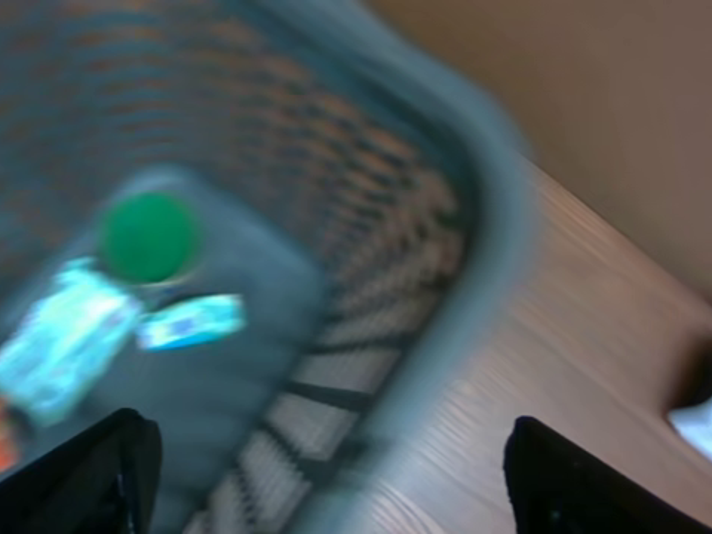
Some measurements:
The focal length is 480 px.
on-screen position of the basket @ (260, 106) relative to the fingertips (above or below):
above
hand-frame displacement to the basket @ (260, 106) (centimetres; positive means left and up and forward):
[4.3, 3.0, 25.3]
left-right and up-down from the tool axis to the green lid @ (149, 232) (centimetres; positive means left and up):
[13.1, -6.0]
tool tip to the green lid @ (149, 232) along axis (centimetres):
25.9
